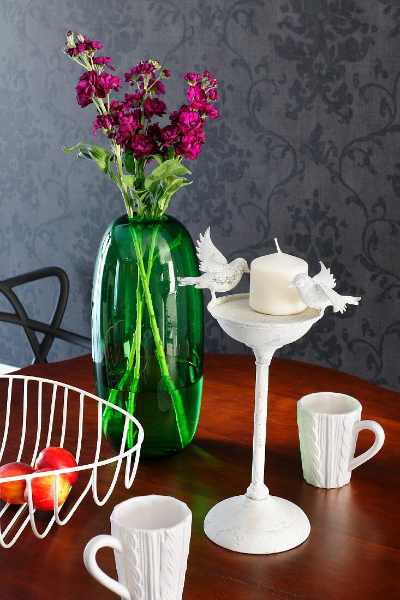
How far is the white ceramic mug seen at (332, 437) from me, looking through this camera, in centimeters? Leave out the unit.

112.8

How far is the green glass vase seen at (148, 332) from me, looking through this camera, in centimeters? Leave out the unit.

114.6

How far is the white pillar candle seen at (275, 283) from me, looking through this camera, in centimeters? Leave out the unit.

99.3

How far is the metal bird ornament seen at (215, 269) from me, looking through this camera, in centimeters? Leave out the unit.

105.1

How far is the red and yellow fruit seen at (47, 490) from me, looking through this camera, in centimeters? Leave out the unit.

105.9

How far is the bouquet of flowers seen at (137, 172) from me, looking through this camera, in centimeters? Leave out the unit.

113.8

